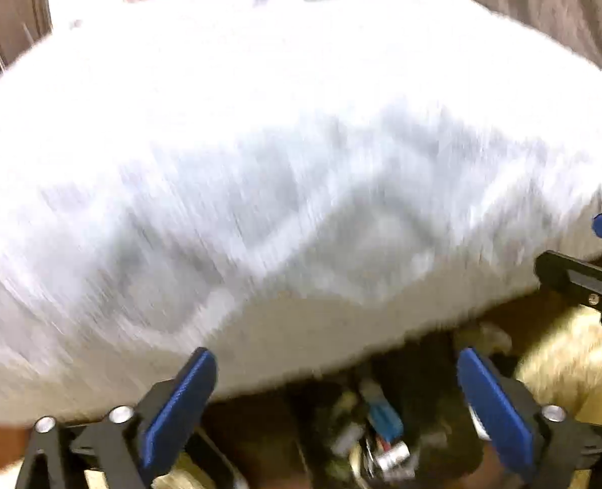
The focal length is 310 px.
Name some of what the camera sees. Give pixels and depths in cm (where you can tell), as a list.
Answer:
- dark trash bin [445, 443]
- white fluffy blanket [289, 166]: 12.2 cm

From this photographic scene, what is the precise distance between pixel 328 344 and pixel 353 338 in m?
0.02

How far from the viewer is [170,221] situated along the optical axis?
0.11m

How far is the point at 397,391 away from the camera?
18.08 inches

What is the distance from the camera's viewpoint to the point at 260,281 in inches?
5.07

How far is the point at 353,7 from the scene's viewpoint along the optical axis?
0.28m

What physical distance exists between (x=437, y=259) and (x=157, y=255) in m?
0.13

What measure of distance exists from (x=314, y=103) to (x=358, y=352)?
15.7 centimetres

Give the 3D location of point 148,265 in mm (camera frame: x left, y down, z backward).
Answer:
(61, 8, -114)

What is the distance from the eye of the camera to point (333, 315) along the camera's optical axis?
0.509ft

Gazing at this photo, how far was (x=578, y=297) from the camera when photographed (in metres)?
0.09

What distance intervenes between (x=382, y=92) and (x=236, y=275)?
108 millimetres

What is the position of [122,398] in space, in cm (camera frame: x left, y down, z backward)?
(10.7, 8.5, -14.2)

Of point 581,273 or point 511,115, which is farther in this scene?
point 511,115

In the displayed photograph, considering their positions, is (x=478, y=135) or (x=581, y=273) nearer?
(x=581, y=273)

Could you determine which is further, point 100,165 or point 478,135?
point 478,135

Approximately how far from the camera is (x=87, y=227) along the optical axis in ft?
0.35

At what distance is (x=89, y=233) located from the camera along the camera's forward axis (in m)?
0.11
